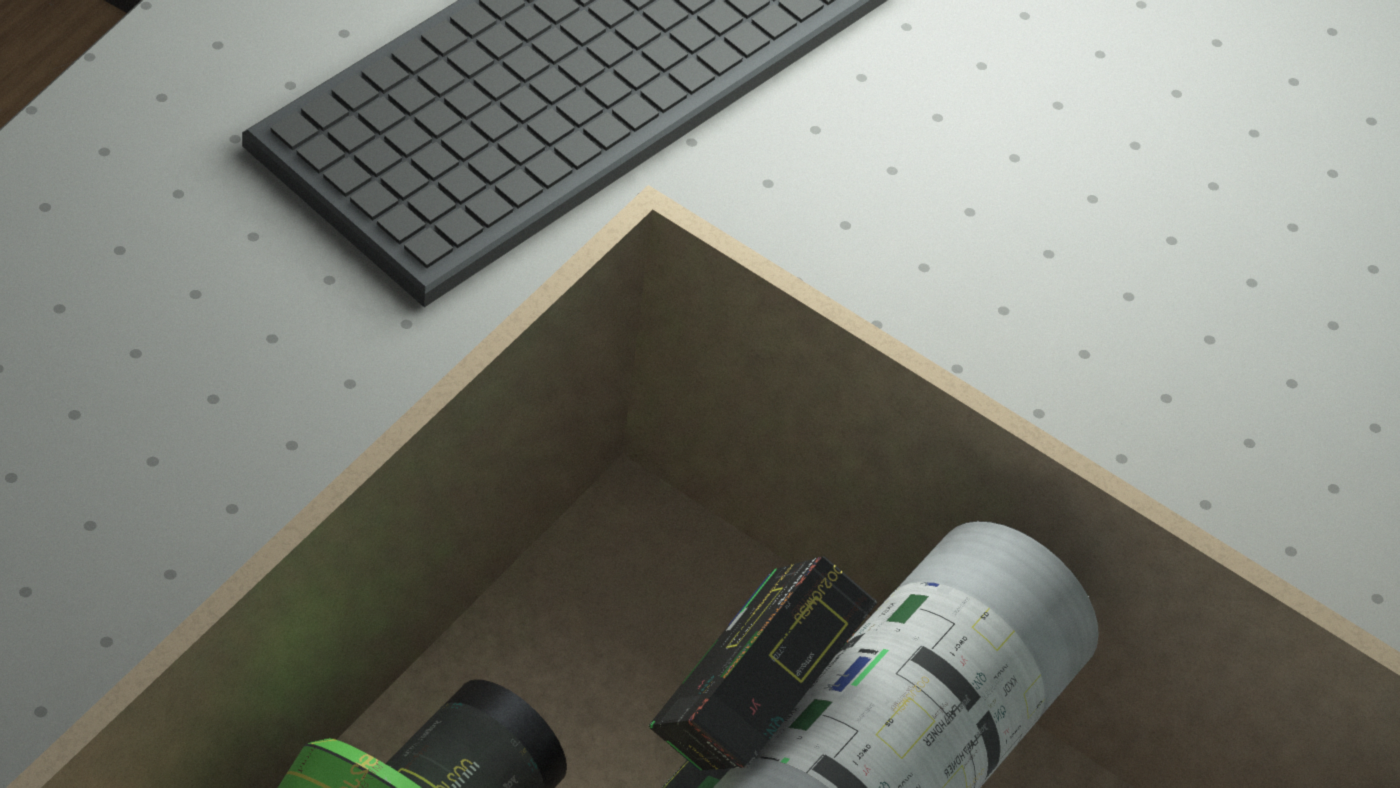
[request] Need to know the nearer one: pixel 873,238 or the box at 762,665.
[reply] It's the box at 762,665.
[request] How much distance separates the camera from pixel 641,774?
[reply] Estimated at 1.53 m.
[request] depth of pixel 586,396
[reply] Around 1.56 m.
